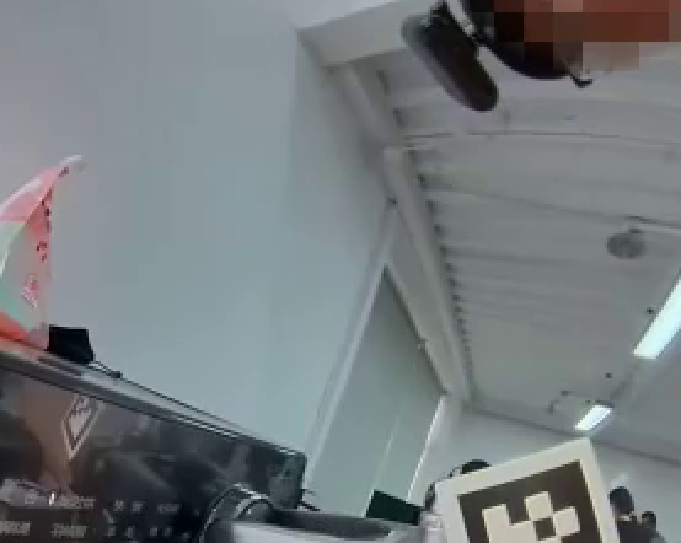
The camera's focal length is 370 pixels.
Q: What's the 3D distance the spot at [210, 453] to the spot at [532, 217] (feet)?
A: 9.0
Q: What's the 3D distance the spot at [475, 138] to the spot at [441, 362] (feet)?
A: 8.9
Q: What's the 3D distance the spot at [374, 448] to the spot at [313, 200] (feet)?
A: 7.5
